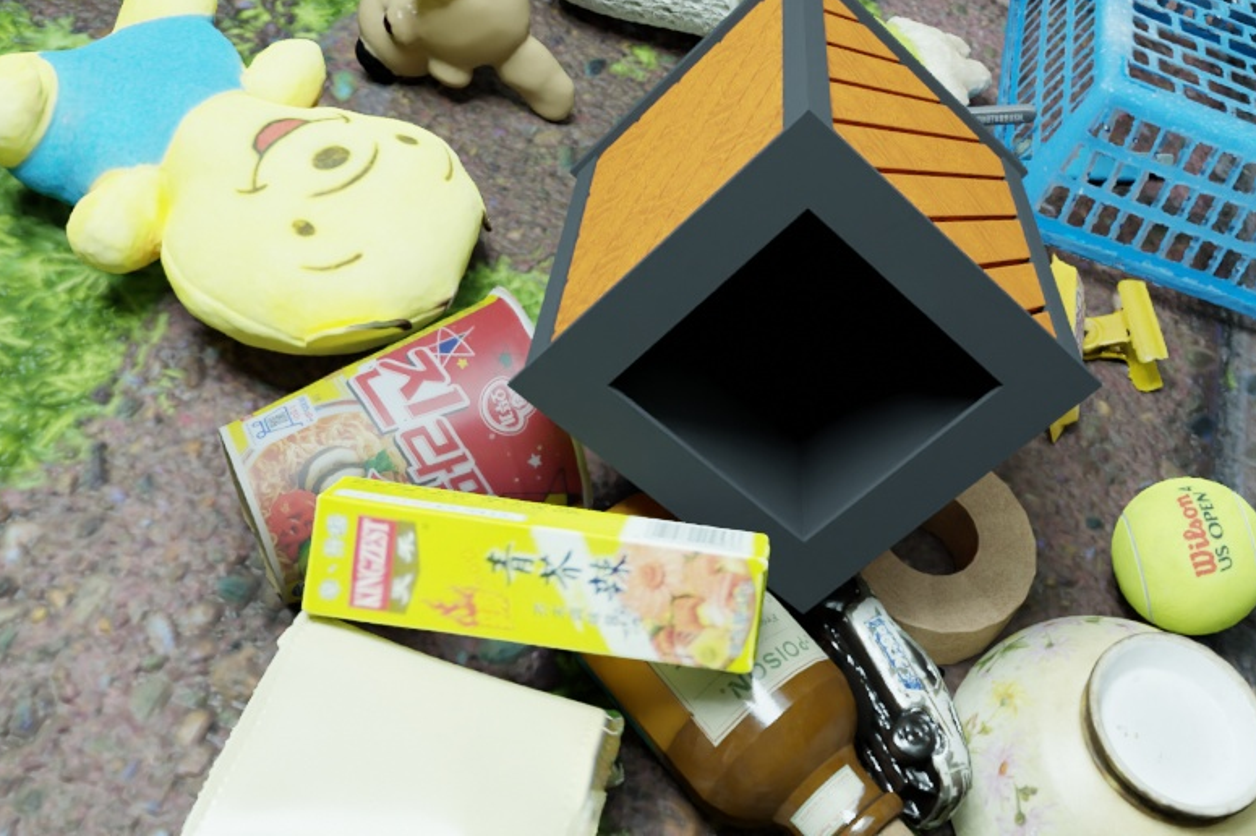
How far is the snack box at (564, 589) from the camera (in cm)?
48.8
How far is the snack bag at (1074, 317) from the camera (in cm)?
71.9
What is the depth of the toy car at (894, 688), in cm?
56.1
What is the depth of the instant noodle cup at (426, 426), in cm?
54.8
